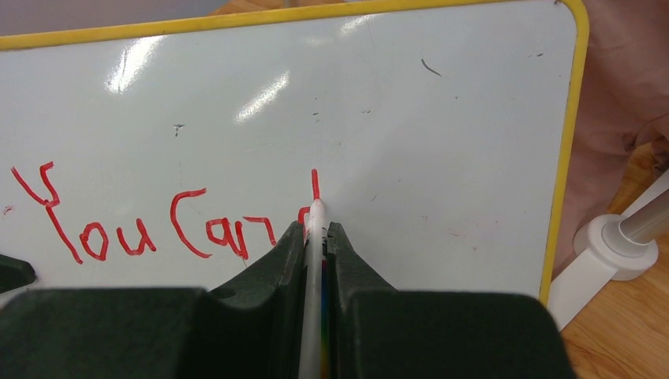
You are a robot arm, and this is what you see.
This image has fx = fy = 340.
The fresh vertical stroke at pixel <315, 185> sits 19.0 centimetres from the camera.
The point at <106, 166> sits 18.0 centimetres from the camera.
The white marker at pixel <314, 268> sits 12.1 centimetres from the camera.
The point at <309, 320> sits 10.4 centimetres from the camera.
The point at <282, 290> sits 7.9 centimetres from the camera.
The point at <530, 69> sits 17.5 centimetres from the camera.
